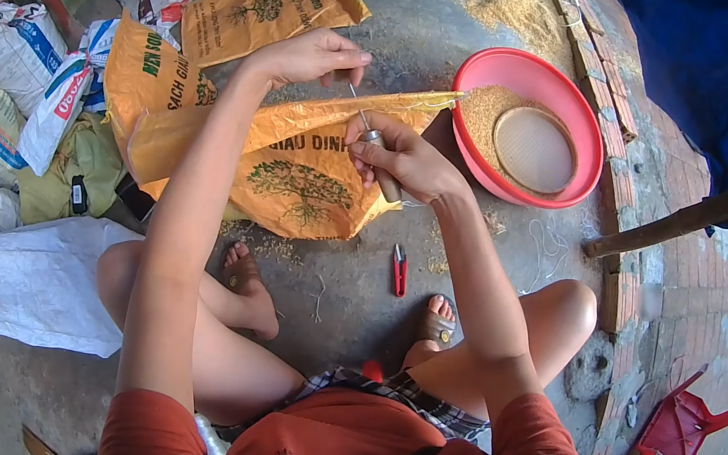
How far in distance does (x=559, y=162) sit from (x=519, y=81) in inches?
10.81

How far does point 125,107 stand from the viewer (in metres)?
0.344

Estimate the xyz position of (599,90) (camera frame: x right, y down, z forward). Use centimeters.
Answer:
(85.5, -46.2, 84.4)

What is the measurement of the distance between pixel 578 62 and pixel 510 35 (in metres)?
0.292

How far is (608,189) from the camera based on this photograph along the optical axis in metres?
0.767

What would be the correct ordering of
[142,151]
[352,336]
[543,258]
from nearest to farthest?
[142,151], [352,336], [543,258]

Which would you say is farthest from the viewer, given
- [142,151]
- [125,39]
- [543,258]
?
[543,258]

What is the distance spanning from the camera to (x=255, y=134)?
316 millimetres

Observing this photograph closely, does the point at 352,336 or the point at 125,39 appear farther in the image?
the point at 352,336

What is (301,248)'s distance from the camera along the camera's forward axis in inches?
28.62

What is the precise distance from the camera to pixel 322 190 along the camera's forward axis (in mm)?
538

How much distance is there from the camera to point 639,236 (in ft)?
1.751

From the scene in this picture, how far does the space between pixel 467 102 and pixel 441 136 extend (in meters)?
0.124

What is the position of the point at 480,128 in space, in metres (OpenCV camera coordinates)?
(0.316, -0.259, 0.793)

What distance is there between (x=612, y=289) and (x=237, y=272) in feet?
3.210

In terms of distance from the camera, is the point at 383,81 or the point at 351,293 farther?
the point at 383,81

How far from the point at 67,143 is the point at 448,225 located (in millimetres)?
1018

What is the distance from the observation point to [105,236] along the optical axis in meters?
0.600

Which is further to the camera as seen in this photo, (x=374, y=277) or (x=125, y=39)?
(x=374, y=277)

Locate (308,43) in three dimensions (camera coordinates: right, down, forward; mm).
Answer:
(-49, -167, 256)

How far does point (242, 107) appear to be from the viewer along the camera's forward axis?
0.859 ft

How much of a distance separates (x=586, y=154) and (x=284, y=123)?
839 millimetres

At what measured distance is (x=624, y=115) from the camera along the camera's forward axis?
82.8 centimetres
